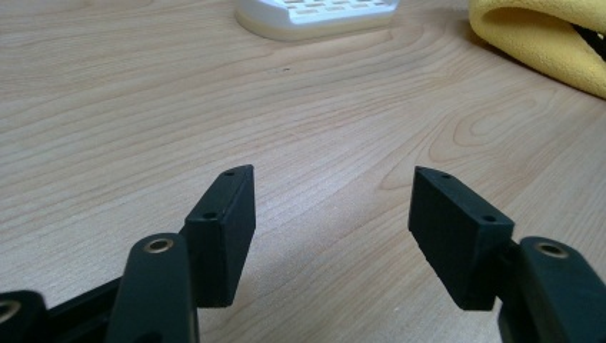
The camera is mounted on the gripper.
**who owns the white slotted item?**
Can't tell from a photo

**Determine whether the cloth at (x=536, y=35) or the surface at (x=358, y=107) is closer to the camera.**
The surface at (x=358, y=107) is in front.

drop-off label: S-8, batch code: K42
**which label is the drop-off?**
The drop-off label is S-8.

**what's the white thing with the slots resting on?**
a wood-grain surface

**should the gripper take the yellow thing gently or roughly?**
Gently

